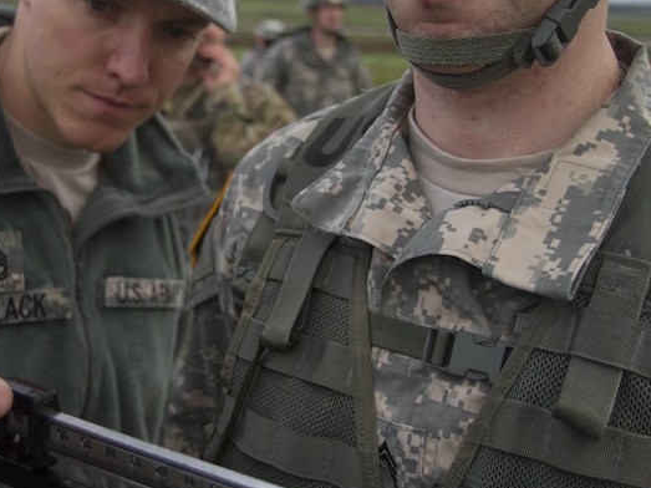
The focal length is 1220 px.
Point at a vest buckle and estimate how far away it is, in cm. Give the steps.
Position in the image: (466, 352)
Edges: (425, 345), (503, 361)
Size in pixels = sqrt((503 - 425)**2 + (361 - 345)**2) = 80 px
Physical size ~ 5.3 cm
Distance = focal length * physical size / size in pixels = 1220 * 5.3 / 80 = 80.8 cm
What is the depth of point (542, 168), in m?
0.848
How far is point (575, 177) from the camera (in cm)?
83.2
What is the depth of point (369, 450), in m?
0.831
